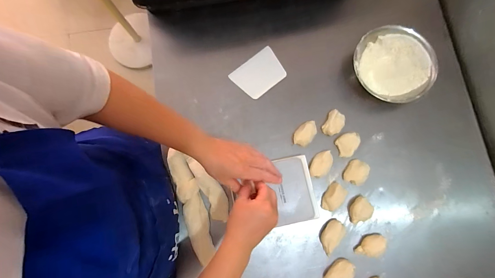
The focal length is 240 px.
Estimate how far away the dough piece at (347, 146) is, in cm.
57.4
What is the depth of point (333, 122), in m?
0.565
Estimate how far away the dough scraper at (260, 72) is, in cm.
62.0
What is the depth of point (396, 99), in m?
0.560
